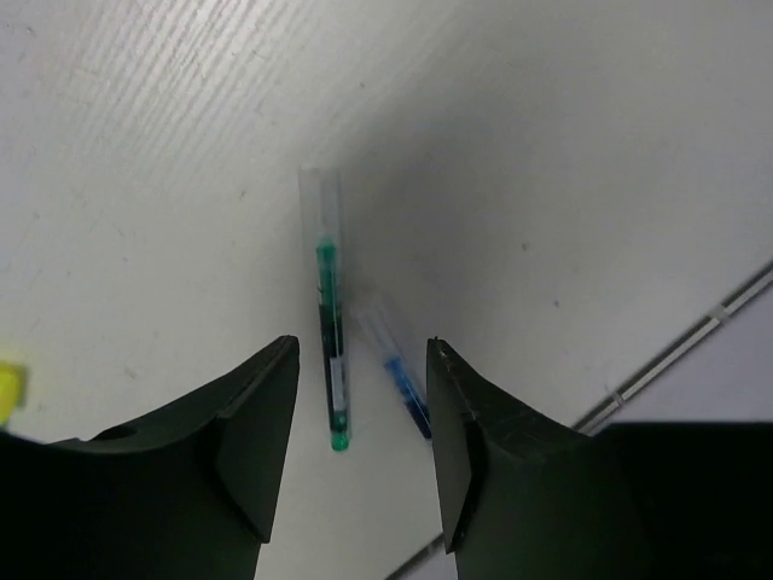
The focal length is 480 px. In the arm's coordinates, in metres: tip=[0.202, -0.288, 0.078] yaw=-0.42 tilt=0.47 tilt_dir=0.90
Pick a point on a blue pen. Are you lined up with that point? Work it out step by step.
Blue pen: at (368, 313)
Going straight down, the gripper lands at: (348, 275)
Gap right in the image ≈ 0.009 m
Gap up in the image ≈ -0.019 m
Image right, in the arm's axes = (cos(yaw), sin(yaw)) = (cos(-0.42), sin(-0.42)) = (0.913, -0.408)
Image up, in the arm's axes = (-sin(yaw), cos(yaw)) = (0.408, 0.913)
Move = gap right · image right + gap up · image up = 0.009 · (0.913, -0.408) + (-0.019) · (0.408, 0.913) = (0.000, -0.021) m
Goal = tip + move = (0.202, -0.288) + (0.000, -0.021) = (0.202, -0.309) m
Distance to move = √(0.000² + (-0.021)²) = 0.021 m
Lined up (within 0.02 m)? 0.021 ≥ 0.02, so no
